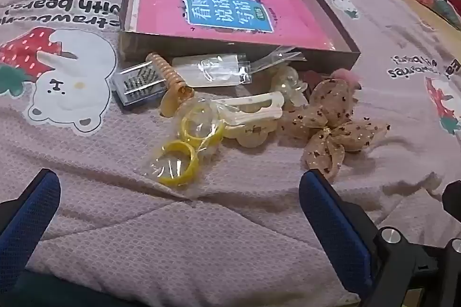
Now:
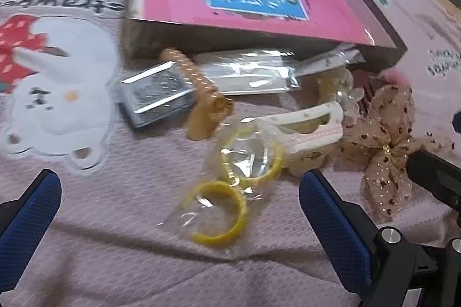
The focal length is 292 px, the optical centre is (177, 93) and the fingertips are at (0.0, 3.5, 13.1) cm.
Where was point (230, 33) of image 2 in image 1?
[202, 42]
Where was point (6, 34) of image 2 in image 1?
[30, 41]
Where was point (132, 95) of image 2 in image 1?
[122, 83]
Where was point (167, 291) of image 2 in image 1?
[138, 217]
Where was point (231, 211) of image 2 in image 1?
[186, 162]
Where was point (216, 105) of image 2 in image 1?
[181, 91]
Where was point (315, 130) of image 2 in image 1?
[257, 111]
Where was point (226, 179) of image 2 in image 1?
[181, 139]
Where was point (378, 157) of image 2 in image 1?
[317, 135]
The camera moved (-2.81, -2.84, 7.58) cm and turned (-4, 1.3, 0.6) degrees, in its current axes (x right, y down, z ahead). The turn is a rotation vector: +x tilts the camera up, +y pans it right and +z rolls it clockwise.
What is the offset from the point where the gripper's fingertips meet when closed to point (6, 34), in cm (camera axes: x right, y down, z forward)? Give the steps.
Match in image 1: (30, 41)
Lens distortion: too large to triangulate
Depth ≈ 23.3 cm
Right of the camera ≈ -15.9 cm
Down from the camera ≈ -5.5 cm
From the fingertips = (right, down, depth) - fingertips = (-15.9, -5.5, 23.3) - (0.0, 3.5, 13.1) = (-15.9, -9.0, 10.2) cm
Between the fingers? no
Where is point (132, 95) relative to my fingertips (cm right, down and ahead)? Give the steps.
Match in image 1: (122, 83)
Lens distortion: small
Corrected for the turn = (122, 83) rotated by (4, -1.3, -0.6) degrees = (115, 63)
Parallax in y = 63 - 95 = -32 px
Pixels from centre = 63 - 93 = -30 px
Depth = (focal length × move down - pixels from centre × move ahead) / parallax = (292 × (-2.84) - (-30) × 7.58) / (-32) = (-829.28 - (-227.4)) / (-32) = -601.88 / (-32) = 18.8 cm
Right of the camera = (x - centre x) × depth / focal length = (132 - 177) × 18.8 / 292 = -2.9 cm
Down from the camera = (y - centre y) × depth / focal length = (95 - 93) × 18.8 / 292 = 0.1 cm
From the fingertips = (right, down, depth) - fingertips = (-2.9, 0.1, 18.8) - (0.0, 3.5, 13.1) = (-2.9, -3.4, 5.7) cm
Between the fingers? no
